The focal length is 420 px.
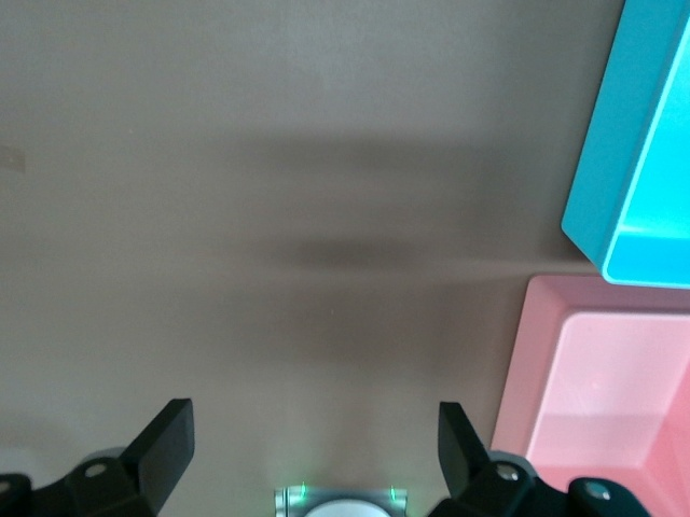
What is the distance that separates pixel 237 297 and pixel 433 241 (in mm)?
228

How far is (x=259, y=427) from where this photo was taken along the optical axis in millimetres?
551

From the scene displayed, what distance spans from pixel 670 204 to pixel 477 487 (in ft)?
1.523

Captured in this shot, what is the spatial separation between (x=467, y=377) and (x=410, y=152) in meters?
0.290

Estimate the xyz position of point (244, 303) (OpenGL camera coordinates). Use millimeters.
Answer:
(-118, -49, -477)

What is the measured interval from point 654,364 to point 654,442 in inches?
5.25

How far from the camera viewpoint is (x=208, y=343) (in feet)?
1.635

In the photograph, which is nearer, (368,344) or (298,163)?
(298,163)

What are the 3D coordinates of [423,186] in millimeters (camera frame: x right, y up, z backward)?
(76, 74, -423)

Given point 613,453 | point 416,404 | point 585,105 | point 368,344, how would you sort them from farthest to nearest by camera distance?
point 613,453
point 416,404
point 368,344
point 585,105

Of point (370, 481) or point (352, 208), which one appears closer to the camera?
point (352, 208)

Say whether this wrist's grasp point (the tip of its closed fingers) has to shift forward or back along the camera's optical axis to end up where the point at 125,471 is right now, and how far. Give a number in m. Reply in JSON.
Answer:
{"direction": "back", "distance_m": 0.054}

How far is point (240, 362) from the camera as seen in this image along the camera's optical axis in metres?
0.510

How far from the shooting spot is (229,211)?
17.05 inches

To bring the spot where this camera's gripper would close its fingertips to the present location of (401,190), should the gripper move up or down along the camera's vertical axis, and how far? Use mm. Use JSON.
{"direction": "up", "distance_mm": 131}

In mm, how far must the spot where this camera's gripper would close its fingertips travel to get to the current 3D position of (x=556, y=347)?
300

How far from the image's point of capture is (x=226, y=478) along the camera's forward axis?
1.939 ft

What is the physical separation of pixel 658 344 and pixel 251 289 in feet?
1.597

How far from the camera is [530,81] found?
0.382 meters

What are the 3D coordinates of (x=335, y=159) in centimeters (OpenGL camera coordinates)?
(-1.2, 9.9, -41.2)

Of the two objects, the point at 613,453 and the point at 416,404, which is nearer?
the point at 416,404

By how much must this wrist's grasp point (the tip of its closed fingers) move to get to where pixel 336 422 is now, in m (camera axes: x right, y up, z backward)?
(-0.003, -0.155, -0.386)

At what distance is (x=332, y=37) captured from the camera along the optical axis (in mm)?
368

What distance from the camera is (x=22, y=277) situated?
462 millimetres

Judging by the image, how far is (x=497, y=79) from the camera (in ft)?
1.254

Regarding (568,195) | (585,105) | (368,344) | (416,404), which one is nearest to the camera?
(585,105)

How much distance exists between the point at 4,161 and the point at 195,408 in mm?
349
